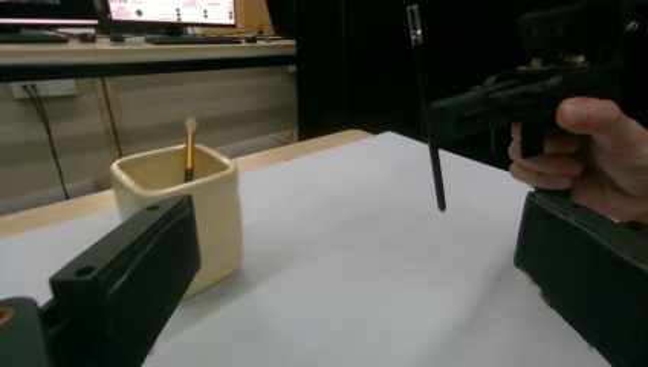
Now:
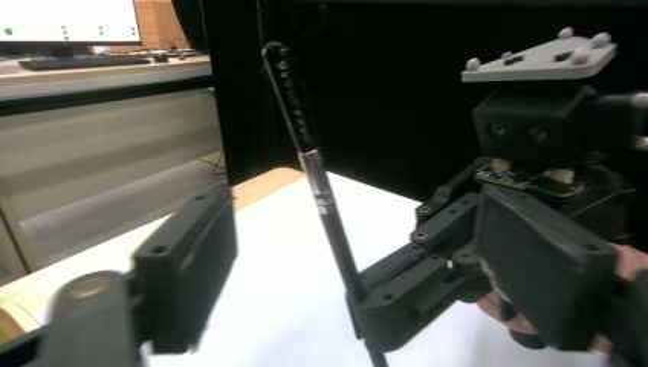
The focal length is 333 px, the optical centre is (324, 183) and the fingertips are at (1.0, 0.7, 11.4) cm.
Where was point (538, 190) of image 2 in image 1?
[556, 67]
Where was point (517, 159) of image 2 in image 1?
[546, 54]
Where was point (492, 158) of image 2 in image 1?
[530, 59]
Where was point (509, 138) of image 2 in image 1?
[541, 35]
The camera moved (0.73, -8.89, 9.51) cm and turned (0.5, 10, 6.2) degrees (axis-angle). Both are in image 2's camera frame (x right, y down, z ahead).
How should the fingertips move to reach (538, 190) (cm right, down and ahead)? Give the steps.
Match in image 1: (556, 67)
Lens distortion: small
Without the rotation = (556, 67) rotated by (-0.5, -10, -6.2) degrees = (466, 62)
Disparity in y = 62 - 190 = -128 px
Pixels from centre = 62 - 183 = -121 px
Depth = (focal length * move down - pixels from centre * move ahead) / disparity = (333 * (-8.89) - (-121) * 9.51) / (-128) = (-2960.37 - (-1150.71)) / (-128) = -1809.66 / (-128) = 14.1 cm
Right of the camera = (x - centre x) * depth / focal length = (538 - 324) * 14.1 / 333 = 9.1 cm
Down from the camera = (y - centre y) * depth / focal length = (190 - 183) * 14.1 / 333 = 0.3 cm
From the fingertips = (right, down, depth) - fingertips = (9.1, 0.3, 14.1) - (1.0, 0.7, 11.4) = (8.1, -0.4, 2.7) cm
Would closing now pinch that exact spot? no
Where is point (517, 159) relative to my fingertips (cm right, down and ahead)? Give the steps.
Match in image 1: (546, 54)
Lens distortion: small
Without the rotation = (546, 54) rotated by (-0.5, -10, -6.2) degrees = (457, 50)
Disparity in y = 50 - 159 = -109 px
Pixels from centre = 50 - 183 = -133 px
Depth = (focal length * move down - pixels from centre * move ahead) / disparity = (333 * (-8.89) - (-133) * 9.51) / (-109) = (-2960.37 - (-1264.83)) / (-109) = -1695.54 / (-109) = 15.6 cm
Right of the camera = (x - centre x) * depth / focal length = (517 - 324) * 15.6 / 333 = 9.0 cm
Down from the camera = (y - centre y) * depth / focal length = (159 - 183) * 15.6 / 333 = -1.1 cm
From the fingertips = (right, down, depth) - fingertips = (9.0, -1.1, 15.6) - (1.0, 0.7, 11.4) = (8.0, -1.8, 4.2) cm
Would closing now pinch that exact spot? no
